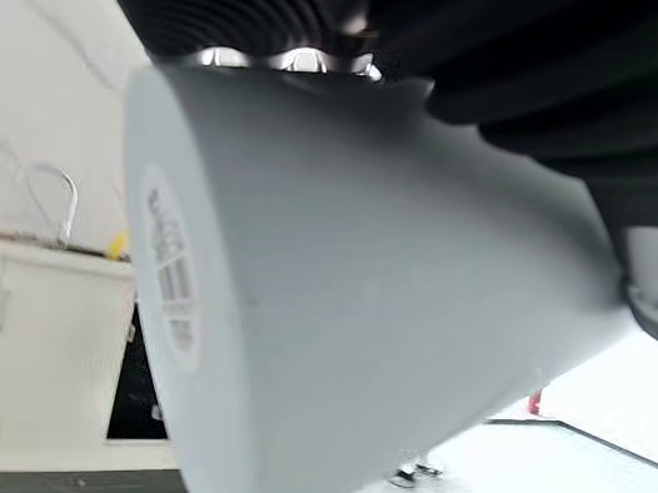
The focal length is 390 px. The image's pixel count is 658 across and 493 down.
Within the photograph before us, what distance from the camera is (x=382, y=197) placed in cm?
7.4

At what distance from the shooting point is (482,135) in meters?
0.071

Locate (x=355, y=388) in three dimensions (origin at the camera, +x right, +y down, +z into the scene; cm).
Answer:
(0.5, 2.7, 7.3)

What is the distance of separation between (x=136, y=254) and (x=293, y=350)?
6.9cm

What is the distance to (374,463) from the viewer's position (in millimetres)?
81

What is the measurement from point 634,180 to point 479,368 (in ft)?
0.151

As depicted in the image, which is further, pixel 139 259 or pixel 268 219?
pixel 139 259

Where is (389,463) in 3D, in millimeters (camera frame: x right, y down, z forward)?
(13, 47, 83)

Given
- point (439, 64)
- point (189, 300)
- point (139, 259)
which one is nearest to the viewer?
point (439, 64)

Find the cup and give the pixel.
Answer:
(348, 328)

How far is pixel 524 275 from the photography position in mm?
84

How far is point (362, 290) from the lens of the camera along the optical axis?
7.0 centimetres

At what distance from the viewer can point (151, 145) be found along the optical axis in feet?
0.278

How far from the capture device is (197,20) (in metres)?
0.078

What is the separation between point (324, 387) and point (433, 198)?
4.2 cm

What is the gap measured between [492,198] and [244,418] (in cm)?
6.5

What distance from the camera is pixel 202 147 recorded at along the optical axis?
70 millimetres

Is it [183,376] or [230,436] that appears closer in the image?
[230,436]
